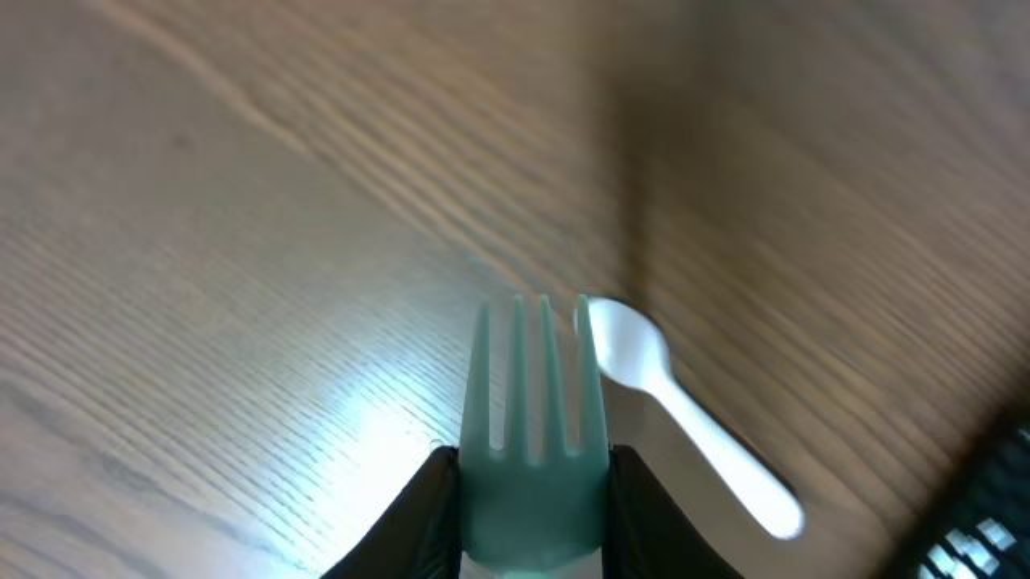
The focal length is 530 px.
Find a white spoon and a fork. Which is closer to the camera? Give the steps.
White spoon: pixel (631, 346), depth ≈ 26.8 cm
Fork: pixel (531, 496), depth ≈ 8.4 cm
Comparison: 8.4 < 26.8
Answer: fork
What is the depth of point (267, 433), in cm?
27.1
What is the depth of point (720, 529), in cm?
27.8
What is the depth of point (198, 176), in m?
0.259
